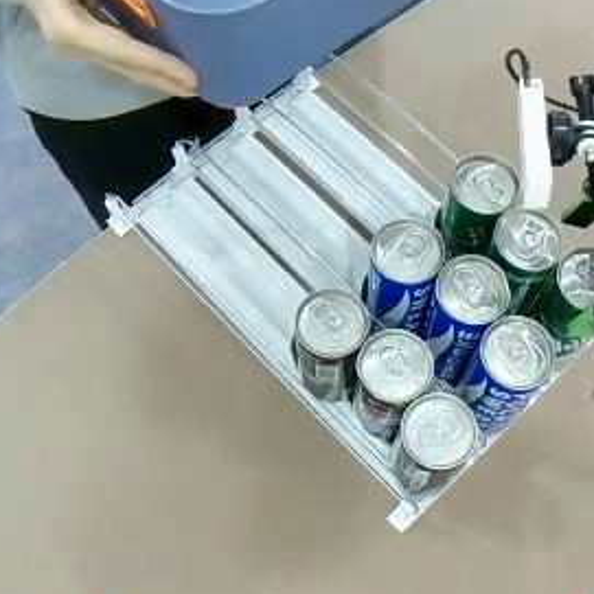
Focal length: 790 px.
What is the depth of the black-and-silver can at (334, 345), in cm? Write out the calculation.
Actual span ≈ 4.3 cm
Edge pixels: (295, 335), (357, 352)
Span in pixels = √((357 - 295)² + (352 - 335)²) = 64 px
Distance = focal length · actual span / span in pixels = 790 · 4.3 / 64 = 53.1 cm
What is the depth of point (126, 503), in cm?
62.1
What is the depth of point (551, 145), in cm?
40.2
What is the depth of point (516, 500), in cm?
63.2
